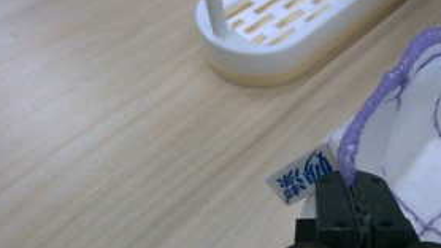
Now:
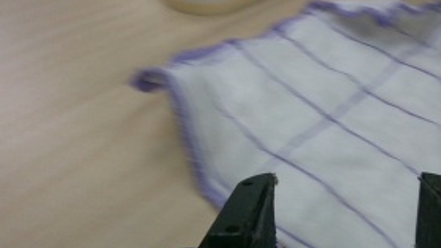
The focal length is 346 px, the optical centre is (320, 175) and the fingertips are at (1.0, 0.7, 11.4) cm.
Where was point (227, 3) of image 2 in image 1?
[297, 69]
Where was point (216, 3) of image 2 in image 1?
[284, 72]
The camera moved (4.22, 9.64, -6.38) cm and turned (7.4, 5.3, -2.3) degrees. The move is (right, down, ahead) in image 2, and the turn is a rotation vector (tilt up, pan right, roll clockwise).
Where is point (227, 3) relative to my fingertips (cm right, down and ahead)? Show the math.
In image 1: (297, 69)
Lens distortion: small
Without the rotation = (297, 69) rotated by (-7.4, -5.3, 2.3) degrees = (269, 114)
Parallax in y = 114 - 3 = 111 px
Pixels from centre = 114 - 175 = -61 px
Depth = (focal length * move down - pixels from centre * move ahead) / parallax = (346 * 9.64 - (-61) * (-6.38)) / 111 = (3335.44 - 389.18) / 111 = 2946.26 / 111 = 26.5 cm
Right of the camera = (x - centre x) * depth / focal length = (227 - 320) * 26.5 / 346 = -7.1 cm
Down from the camera = (y - centre y) * depth / focal length = (3 - 175) * 26.5 / 346 = -13.2 cm
From the fingertips = (right, down, depth) - fingertips = (-7.1, -13.2, 26.5) - (1.0, 0.7, 11.4) = (-8.1, -13.9, 15.1) cm
If I closed now, would that point be between the fingertips? no
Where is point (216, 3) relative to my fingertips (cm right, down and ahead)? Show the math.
In image 1: (284, 72)
Lens distortion: small
Without the rotation = (284, 72) rotated by (-7.4, -5.3, 2.3) degrees = (256, 116)
Parallax in y = 116 - 3 = 113 px
Pixels from centre = 116 - 175 = -59 px
Depth = (focal length * move down - pixels from centre * move ahead) / parallax = (346 * 9.64 - (-59) * (-6.38)) / 113 = (3335.44 - 376.42) / 113 = 2959.02 / 113 = 26.2 cm
Right of the camera = (x - centre x) * depth / focal length = (216 - 320) * 26.2 / 346 = -7.9 cm
Down from the camera = (y - centre y) * depth / focal length = (3 - 175) * 26.2 / 346 = -13.0 cm
From the fingertips = (right, down, depth) - fingertips = (-7.9, -13.0, 26.2) - (1.0, 0.7, 11.4) = (-8.9, -13.7, 14.8) cm
If I closed now, would that point be between the fingertips? no
